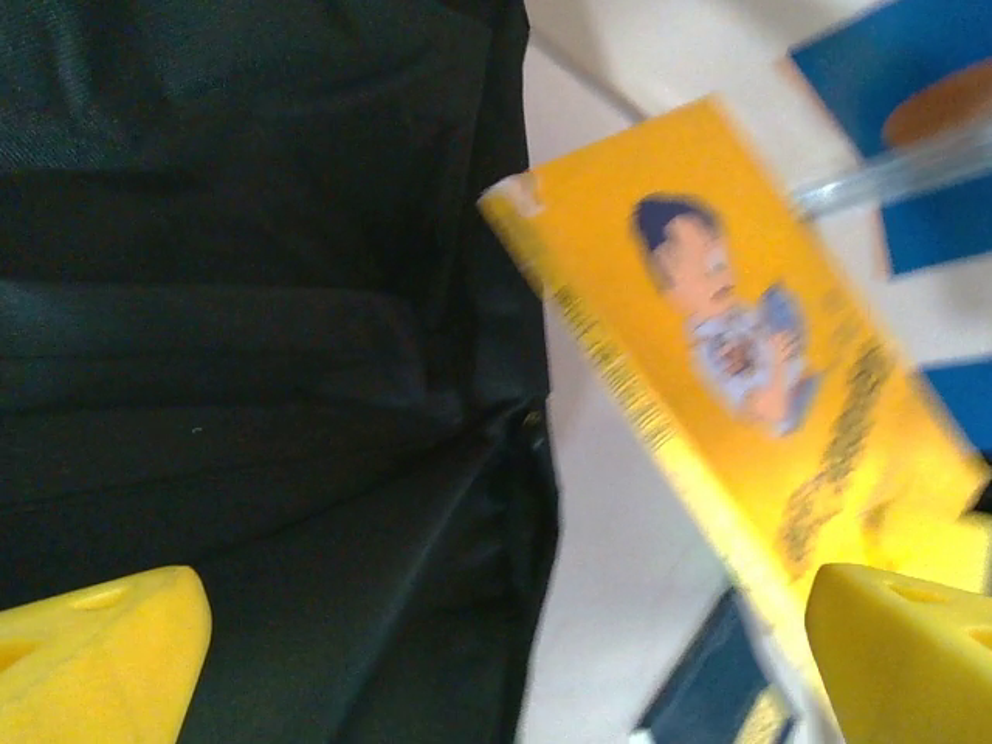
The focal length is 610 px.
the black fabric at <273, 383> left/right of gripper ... left
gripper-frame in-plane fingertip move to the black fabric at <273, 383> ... left: 8.0 centimetres and down: 2.6 centimetres
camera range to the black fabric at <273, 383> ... 20.9 centimetres
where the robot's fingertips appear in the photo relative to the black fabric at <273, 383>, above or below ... below
